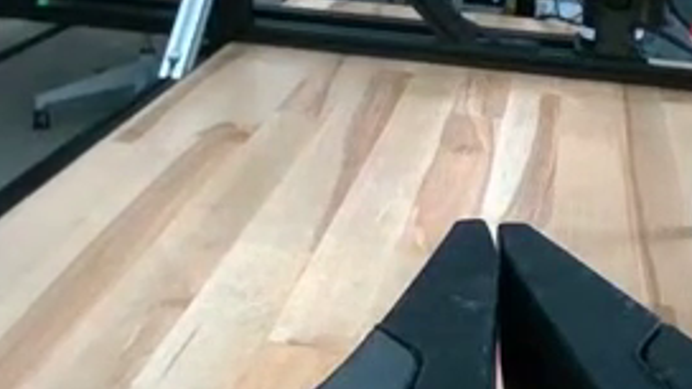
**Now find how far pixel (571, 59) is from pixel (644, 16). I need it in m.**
about 0.076m

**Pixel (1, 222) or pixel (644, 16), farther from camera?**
pixel (644, 16)

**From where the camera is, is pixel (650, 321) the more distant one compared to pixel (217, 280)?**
no

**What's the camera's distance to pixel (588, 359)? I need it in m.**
about 0.069m

